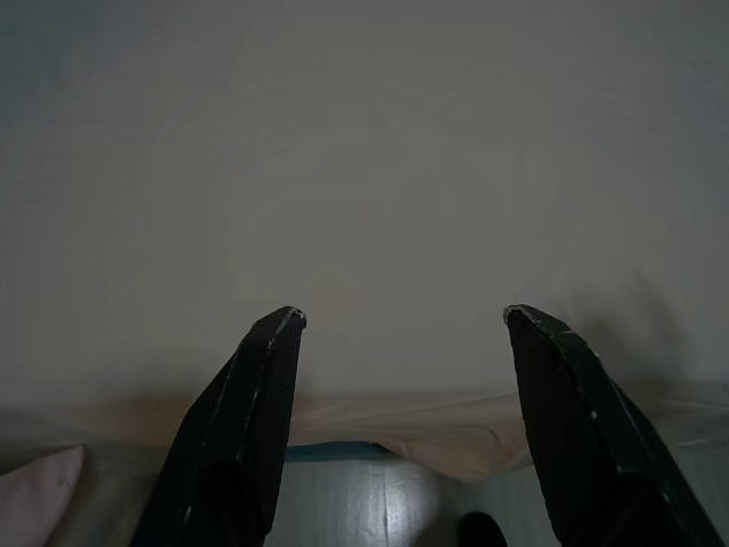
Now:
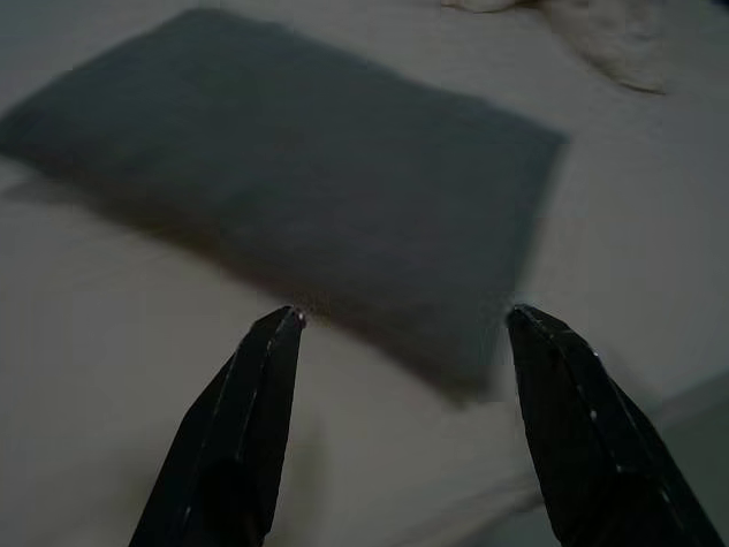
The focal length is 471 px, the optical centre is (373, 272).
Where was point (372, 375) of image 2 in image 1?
[515, 248]
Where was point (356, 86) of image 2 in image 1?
out of view
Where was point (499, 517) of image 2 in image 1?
hidden
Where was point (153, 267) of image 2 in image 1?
[341, 113]
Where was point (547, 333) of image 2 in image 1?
on the gripper
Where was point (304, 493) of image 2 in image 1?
[441, 318]
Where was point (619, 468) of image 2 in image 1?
on the gripper
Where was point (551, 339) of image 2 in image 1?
on the gripper
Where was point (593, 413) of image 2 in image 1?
on the gripper
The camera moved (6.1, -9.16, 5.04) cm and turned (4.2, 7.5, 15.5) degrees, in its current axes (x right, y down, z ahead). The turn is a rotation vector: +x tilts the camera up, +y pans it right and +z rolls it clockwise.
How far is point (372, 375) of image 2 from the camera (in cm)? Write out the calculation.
Same point in image 1: (515, 248)
Lens distortion: small
Corrected for the turn = (515, 248) rotated by (-4.2, -7.5, -15.5) degrees = (444, 255)
Shift in y = 255 − 375 = -120 px
Pixels from centre = 255 − 272 = -17 px
Depth = (focal length × move down − pixels from centre × move ahead) / shift = (471 × (-9.16) − (-17) × 5.04) / (-120) = (-4314.36 − (-85.68)) / (-120) = -4228.68 / (-120) = 35.2 cm
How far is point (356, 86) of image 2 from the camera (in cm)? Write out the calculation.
Same point in image 1: out of view, so can't triangulate
Depth ≈ 36.7 cm
